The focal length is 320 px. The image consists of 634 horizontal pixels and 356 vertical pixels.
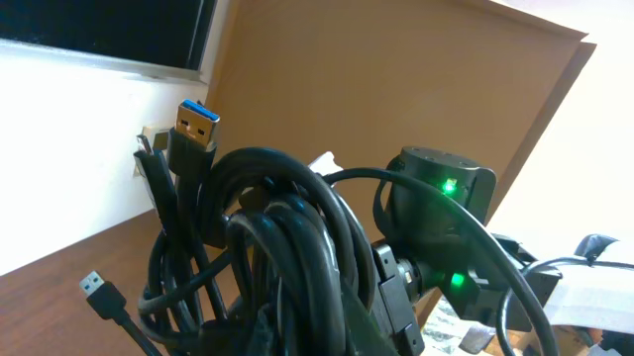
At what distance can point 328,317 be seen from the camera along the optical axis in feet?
0.229

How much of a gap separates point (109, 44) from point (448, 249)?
729 millimetres

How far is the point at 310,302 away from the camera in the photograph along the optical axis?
73mm

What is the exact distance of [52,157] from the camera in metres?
0.563

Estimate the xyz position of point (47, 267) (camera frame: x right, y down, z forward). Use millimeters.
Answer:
(-516, 170, 607)

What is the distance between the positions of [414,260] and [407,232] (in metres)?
0.023

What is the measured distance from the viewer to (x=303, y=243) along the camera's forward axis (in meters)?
0.082

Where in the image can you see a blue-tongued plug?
[196, 123]

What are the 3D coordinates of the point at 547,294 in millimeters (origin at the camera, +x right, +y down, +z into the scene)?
(191, 96, 264)

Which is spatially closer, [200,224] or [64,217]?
[200,224]

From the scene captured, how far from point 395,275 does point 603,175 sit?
74.46 inches

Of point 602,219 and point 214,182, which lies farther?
point 602,219

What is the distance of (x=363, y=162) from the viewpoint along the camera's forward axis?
88.6 cm

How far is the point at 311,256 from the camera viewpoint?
0.079m

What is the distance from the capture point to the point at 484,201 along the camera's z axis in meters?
0.243

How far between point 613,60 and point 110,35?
6.070 feet

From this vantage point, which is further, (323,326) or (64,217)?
(64,217)

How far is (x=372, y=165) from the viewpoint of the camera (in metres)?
0.880
